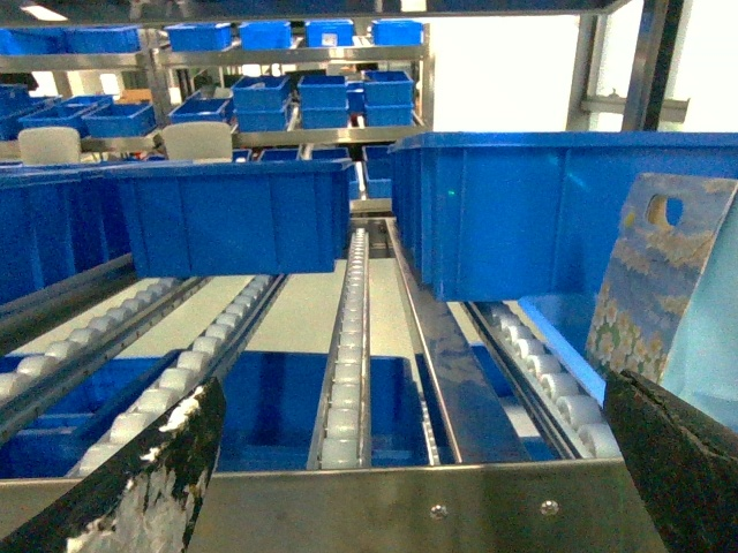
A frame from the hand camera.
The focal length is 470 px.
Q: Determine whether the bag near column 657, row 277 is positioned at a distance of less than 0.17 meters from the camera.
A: no
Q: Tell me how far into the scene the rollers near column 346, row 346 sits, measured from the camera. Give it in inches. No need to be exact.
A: Estimated at 18 inches.
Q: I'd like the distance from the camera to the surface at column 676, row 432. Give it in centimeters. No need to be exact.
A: Close to 8 centimeters.
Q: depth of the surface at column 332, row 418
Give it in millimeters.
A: The depth is 330 millimeters.
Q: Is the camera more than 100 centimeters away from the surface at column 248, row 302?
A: no
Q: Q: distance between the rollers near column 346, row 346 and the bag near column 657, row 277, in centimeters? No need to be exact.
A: Approximately 27 centimeters.
